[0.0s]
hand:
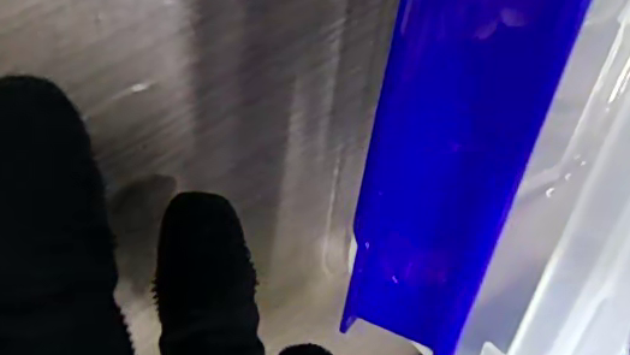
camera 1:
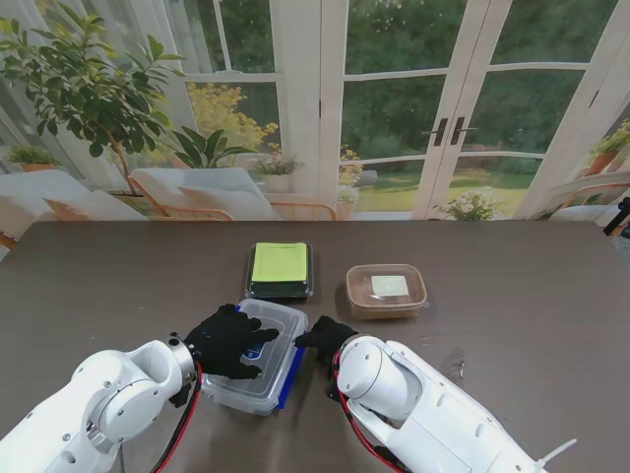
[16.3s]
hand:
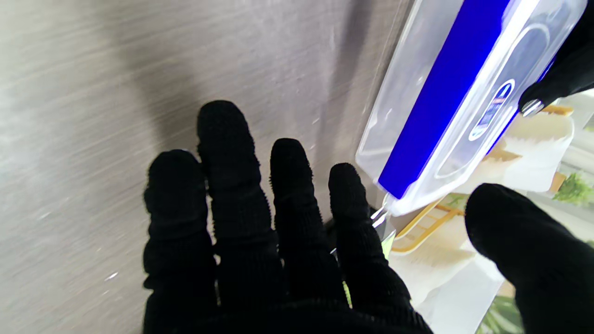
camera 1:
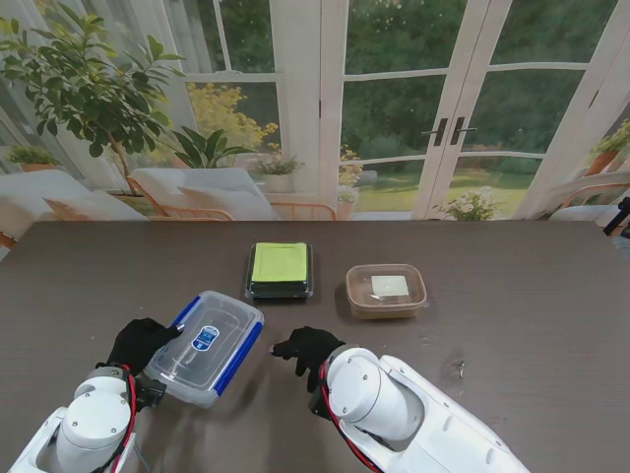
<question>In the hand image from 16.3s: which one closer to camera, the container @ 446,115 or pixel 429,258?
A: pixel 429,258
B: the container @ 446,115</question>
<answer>B</answer>
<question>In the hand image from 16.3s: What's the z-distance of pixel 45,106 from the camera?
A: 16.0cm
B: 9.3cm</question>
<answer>B</answer>
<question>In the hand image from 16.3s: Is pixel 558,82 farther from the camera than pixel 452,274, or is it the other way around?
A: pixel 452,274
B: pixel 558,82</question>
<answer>A</answer>
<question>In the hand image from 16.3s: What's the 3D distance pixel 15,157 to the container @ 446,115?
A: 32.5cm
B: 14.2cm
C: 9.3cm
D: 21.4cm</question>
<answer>D</answer>
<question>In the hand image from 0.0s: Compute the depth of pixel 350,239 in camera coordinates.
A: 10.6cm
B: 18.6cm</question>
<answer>B</answer>
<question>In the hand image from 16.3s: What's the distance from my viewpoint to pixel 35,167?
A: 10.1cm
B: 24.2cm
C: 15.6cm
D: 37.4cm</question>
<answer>A</answer>
